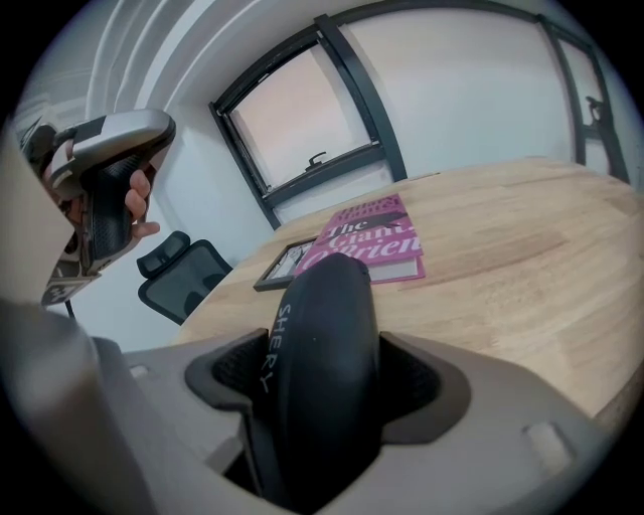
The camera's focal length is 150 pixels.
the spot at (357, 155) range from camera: 77.0 cm
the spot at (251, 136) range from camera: 87.2 cm
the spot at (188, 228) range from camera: 104.2 cm
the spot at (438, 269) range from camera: 14.2 cm
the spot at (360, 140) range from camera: 76.3 cm
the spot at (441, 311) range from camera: 10.5 cm
